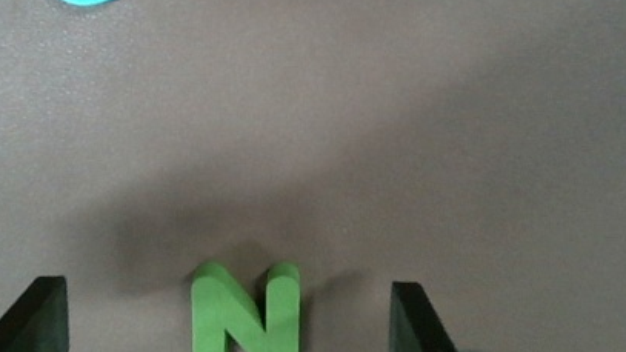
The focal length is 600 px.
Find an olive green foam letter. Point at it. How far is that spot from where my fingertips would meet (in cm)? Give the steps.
Where the fingertips would meet: at (228, 313), depth ≈ 16.4 cm
Olive green foam letter: at (225, 311), depth ≈ 16.1 cm
Ahead = object depth − fingertip depth = 16.1 − 16.4 = -0.3 cm
Right of the fingertips ≈ -0.1 cm
Down from the fingertips ≈ -0.2 cm
Distance = √(ahead² + right² + down²) = √((-0.3)² + (-0.1)² + (-0.2)²) = 0.4 cm
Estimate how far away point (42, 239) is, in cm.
16.6
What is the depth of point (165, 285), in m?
0.168
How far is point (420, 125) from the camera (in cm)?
15.9
